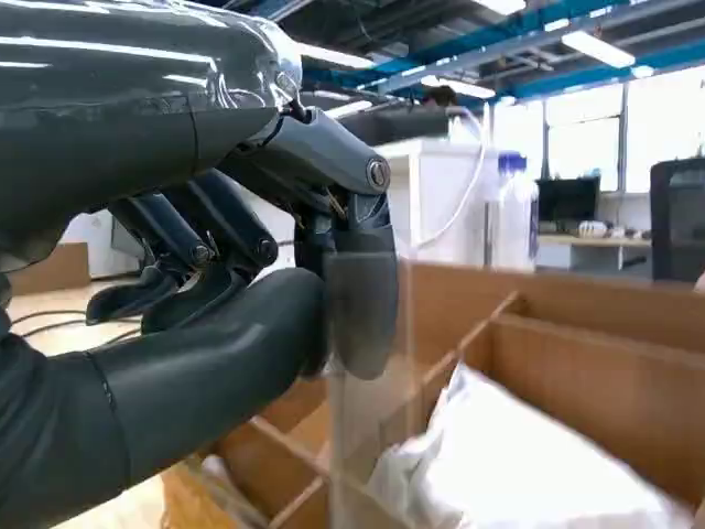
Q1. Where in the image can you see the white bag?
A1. (488, 464)

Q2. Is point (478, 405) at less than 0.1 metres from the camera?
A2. No.

